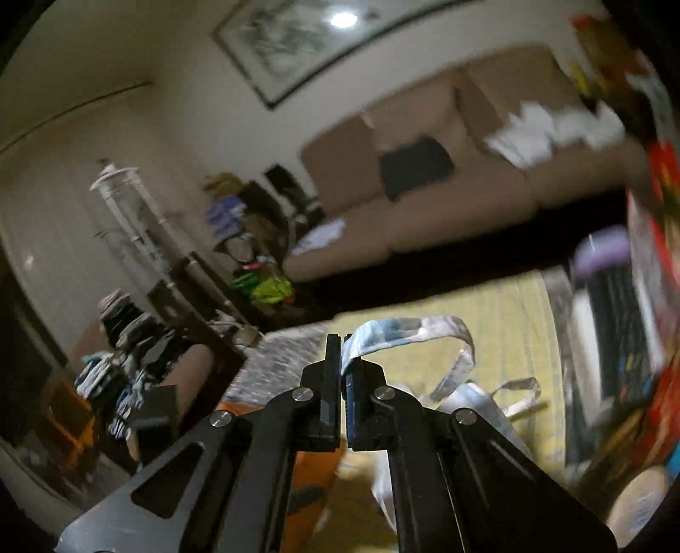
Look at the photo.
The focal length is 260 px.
The depth of point (219,166) is 7.3 ft.
The depth of point (166,126) is 7.1 ft.
The depth of point (451,170) is 3.9 ft.
The depth of point (319,477) is 1.1 ft.
The depth of point (175,190) is 6.9 ft.
The depth of point (163,374) is 3.7 ft.
The depth of point (306,107) is 5.3 ft.
